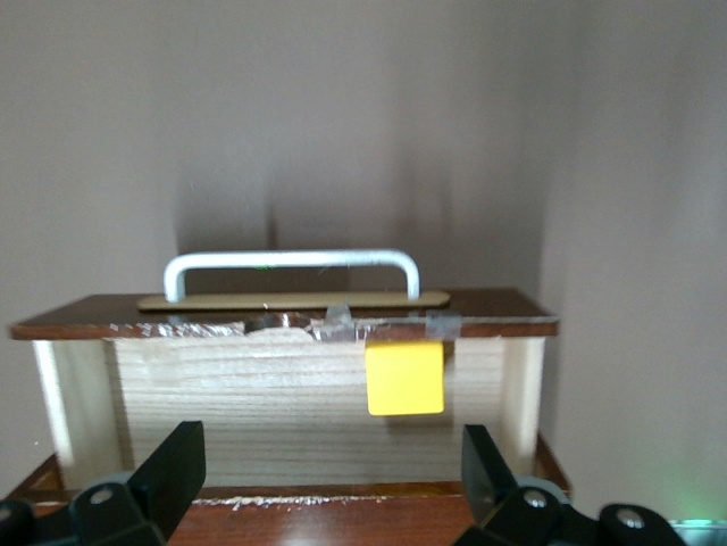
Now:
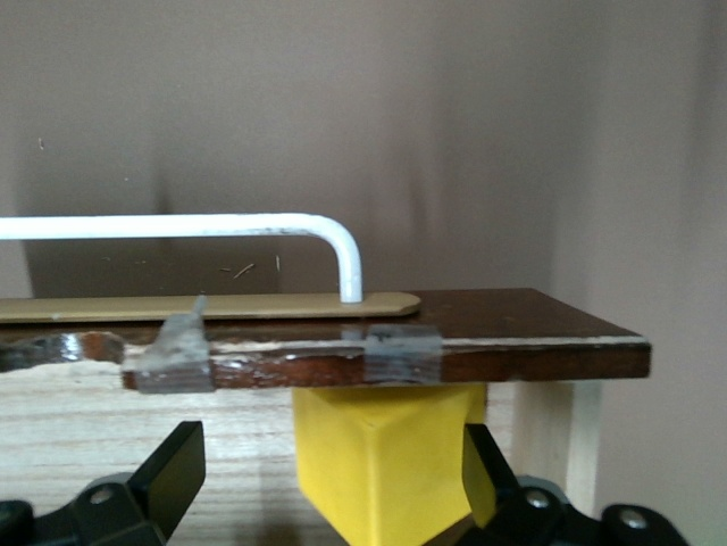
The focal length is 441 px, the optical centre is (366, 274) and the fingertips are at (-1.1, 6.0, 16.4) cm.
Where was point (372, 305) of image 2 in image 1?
[425, 299]
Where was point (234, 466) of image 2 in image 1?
[339, 390]
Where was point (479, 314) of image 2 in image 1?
[480, 304]
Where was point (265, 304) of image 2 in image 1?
[369, 299]
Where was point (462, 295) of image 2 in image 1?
[472, 292]
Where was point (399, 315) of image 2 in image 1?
[440, 306]
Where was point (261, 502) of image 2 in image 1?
[347, 410]
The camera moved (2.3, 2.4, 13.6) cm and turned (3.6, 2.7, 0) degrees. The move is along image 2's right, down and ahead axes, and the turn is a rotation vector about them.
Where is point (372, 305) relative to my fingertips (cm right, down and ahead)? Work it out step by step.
Same point in image 1: (425, 299)
Lens distortion: small
Without the rotation = (425, 299) rotated by (-3.6, -2.7, 0) degrees = (404, 327)
Parallax in x = 404 - 372 = 32 px
Pixels from centre = 404 - 366 = 38 px
Depth = (focal length · move right - pixels from centre · move ahead) / parallax = (441 · 2.3 - 38 · 13.6) / 32 = (1014.3 - 516.8) / 32 = 497.5 / 32 = 15.5 cm
Right of the camera = (x - centre x) · depth / focal length = (372 - 366) · 15.5 / 441 = 0.2 cm
Down from the camera = (y - centre y) · depth / focal length = (305 - 274) · 15.5 / 441 = 1.1 cm
From the fingertips = (right, down, depth) - fingertips = (0.2, 1.1, 15.5) - (-1.1, 6.0, 16.4) = (1.3, -4.9, -0.9) cm
Would the fingertips close on that exact spot? no
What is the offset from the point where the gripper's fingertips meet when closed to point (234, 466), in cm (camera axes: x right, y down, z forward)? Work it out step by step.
Same point in image 1: (339, 390)
Lens distortion: small
Without the rotation = (339, 390) rotated by (-3.6, -2.7, 0) degrees = (317, 421)
Parallax in x = 317 - 234 = 83 px
Pixels from centre = 317 - 366 = -49 px
Depth = (focal length · move right - pixels from centre · move ahead) / parallax = (441 · 2.3 - (-49) · 13.6) / 83 = (1014.3 - (-666.4)) / 83 = 1680.7 / 83 = 20.2 cm
Right of the camera = (x - centre x) · depth / focal length = (234 - 366) · 20.2 / 441 = -6.0 cm
Down from the camera = (y - centre y) · depth / focal length = (466 - 274) · 20.2 / 441 = 8.8 cm
From the fingertips = (right, down, depth) - fingertips = (-6.0, 8.8, 20.2) - (-1.1, 6.0, 16.4) = (-4.9, 2.8, 3.8) cm
Would the fingertips close on that exact spot? no
